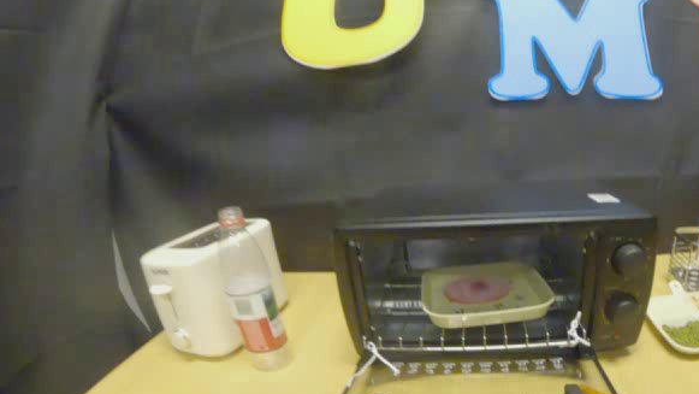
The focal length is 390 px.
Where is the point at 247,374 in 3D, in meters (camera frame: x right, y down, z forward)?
(-0.164, 0.275, 0.488)

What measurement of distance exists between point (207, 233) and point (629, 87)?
847 mm

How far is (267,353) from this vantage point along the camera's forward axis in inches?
19.17

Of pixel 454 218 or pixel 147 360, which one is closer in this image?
pixel 454 218

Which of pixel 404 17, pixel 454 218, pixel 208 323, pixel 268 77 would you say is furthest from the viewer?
pixel 268 77

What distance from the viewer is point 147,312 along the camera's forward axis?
1.030 meters

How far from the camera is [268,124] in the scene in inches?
32.24

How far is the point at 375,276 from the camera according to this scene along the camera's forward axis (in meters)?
0.490

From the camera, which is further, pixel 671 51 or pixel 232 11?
pixel 232 11

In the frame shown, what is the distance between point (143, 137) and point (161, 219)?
0.247m

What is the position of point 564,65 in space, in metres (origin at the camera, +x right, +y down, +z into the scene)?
(0.393, -0.301, 0.618)

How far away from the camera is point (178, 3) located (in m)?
0.872

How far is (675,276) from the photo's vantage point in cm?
46.4

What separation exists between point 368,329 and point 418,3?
68.8 centimetres

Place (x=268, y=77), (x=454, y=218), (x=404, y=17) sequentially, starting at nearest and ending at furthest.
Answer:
(x=454, y=218), (x=404, y=17), (x=268, y=77)

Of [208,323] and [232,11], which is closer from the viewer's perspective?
[208,323]

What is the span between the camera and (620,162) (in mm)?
606

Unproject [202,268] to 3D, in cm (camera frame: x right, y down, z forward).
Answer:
(-21.1, 10.5, 50.7)

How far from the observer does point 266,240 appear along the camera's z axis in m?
0.661

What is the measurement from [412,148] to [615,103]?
0.420 meters

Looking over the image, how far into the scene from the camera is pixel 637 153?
0.591 meters

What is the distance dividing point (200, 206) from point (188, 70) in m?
0.378

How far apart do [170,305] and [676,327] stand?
72.3 cm
